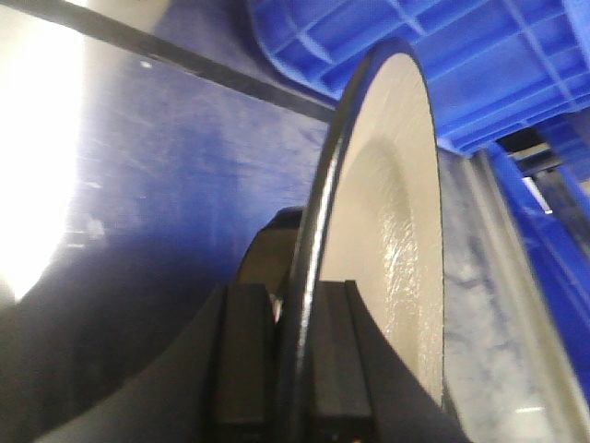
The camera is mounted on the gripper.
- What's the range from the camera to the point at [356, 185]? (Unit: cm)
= 17.0
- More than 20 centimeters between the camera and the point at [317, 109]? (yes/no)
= Yes.
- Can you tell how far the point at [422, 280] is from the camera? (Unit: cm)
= 23.4
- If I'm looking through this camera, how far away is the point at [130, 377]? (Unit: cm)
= 16.7
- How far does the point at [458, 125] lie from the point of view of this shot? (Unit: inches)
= 19.3
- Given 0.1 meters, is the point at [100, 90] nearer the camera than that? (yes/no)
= No.
